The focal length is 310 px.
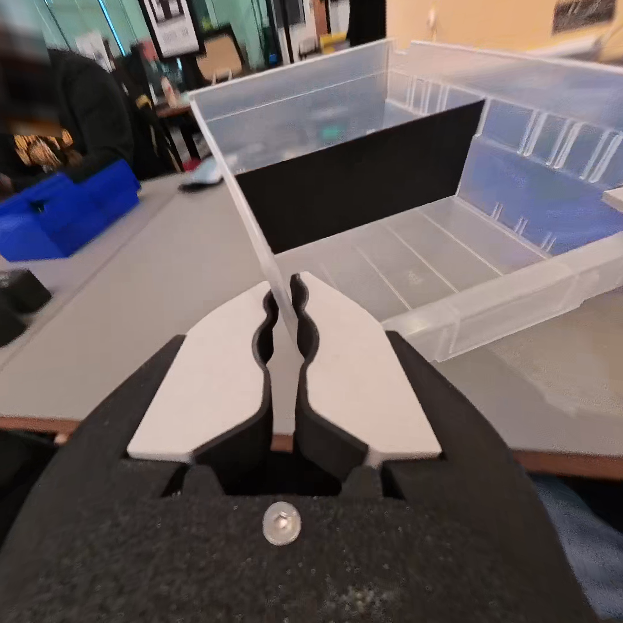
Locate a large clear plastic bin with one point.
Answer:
(439, 254)

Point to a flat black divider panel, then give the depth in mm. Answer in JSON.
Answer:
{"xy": [354, 181], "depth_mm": 238}

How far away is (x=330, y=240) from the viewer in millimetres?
266

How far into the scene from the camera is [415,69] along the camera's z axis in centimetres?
29.1

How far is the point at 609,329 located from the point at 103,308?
0.555 m

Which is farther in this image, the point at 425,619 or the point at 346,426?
the point at 346,426

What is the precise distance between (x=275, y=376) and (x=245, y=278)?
0.171 meters

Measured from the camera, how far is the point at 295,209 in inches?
9.31

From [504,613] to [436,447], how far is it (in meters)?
0.026

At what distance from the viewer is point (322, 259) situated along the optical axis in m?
0.253

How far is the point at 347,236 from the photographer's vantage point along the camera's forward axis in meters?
0.267

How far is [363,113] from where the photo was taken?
336mm

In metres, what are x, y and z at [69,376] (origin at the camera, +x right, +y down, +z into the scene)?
(-0.277, 0.073, 0.336)

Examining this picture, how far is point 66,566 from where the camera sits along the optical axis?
4.3 cm

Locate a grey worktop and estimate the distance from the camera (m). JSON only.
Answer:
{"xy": [139, 319], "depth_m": 0.393}

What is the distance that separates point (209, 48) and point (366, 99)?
2.727m

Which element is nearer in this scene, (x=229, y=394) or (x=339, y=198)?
(x=229, y=394)

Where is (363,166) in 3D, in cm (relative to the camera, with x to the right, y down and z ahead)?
(3.6, -10.8, 23.3)

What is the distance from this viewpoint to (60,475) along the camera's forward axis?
0.056m

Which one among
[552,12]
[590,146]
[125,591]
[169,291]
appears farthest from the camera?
[552,12]
